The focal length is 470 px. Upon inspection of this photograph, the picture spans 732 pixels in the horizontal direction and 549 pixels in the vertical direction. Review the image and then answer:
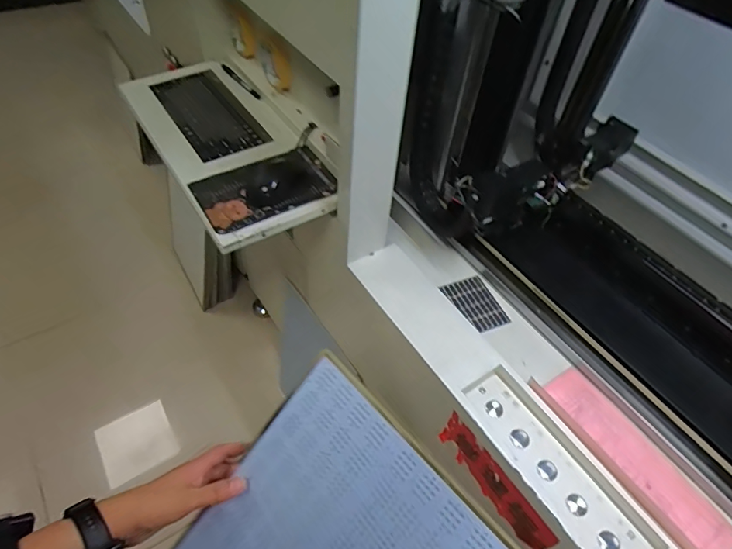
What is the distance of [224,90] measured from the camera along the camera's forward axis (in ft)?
2.841

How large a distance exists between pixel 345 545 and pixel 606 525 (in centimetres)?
35.5

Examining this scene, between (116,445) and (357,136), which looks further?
(116,445)

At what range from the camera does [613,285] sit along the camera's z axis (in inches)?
29.87

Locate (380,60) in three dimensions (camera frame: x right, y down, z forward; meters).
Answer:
(0.017, -0.248, 0.537)

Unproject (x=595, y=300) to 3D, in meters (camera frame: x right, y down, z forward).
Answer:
(0.383, 0.043, 0.772)

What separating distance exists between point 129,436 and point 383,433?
5.035 ft

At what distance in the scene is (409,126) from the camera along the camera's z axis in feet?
2.497

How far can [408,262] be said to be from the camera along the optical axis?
818mm

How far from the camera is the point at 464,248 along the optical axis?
2.889 feet

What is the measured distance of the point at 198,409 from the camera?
5.644ft

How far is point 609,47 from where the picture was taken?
738mm

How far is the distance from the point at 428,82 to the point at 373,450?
1.792ft

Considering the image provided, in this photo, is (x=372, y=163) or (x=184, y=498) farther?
(x=372, y=163)

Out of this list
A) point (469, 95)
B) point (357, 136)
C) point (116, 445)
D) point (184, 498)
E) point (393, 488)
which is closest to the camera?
point (393, 488)

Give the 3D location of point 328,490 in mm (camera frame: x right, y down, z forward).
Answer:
(-35, 202, 436)

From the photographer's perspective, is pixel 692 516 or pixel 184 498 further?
pixel 692 516

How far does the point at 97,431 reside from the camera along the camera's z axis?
63.31 inches

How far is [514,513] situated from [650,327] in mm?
361

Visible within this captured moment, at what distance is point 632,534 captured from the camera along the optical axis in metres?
0.555

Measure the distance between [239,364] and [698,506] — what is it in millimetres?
1422

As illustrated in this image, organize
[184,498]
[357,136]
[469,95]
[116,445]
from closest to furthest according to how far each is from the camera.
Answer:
[184,498] < [357,136] < [469,95] < [116,445]

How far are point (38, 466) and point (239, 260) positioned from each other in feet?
3.159
